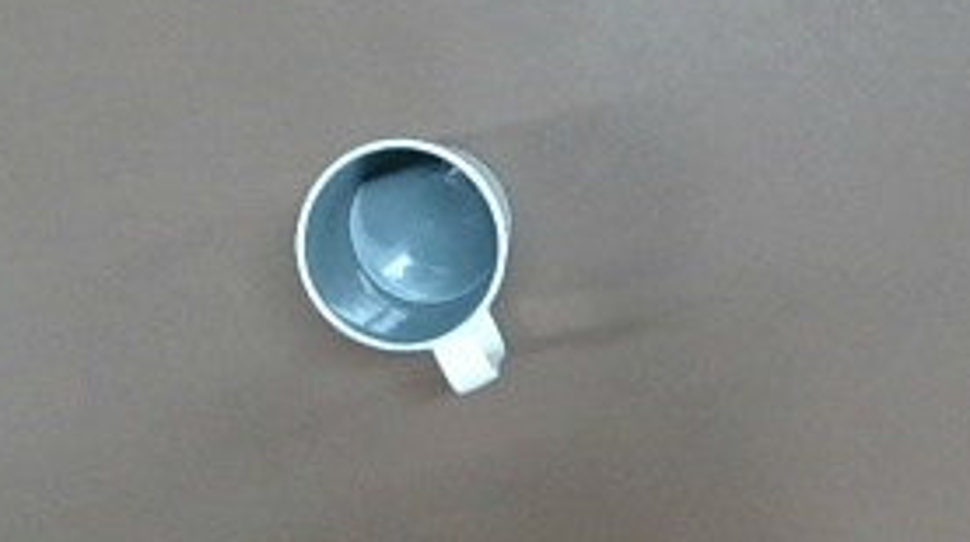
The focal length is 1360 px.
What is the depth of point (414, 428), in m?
0.635
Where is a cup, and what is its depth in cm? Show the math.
Position in the image: (407, 222)
Opposite edges: (300, 258), (503, 271)
Apparent size = √((503 − 300)² + (271 − 258)²) = 203 px
True size ≈ 9.2 cm
Depth = focal length × true size ÷ apparent size = 1360 × 9.2 ÷ 203 = 61.6 cm
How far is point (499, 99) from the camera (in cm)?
61.3
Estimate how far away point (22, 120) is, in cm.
61.9
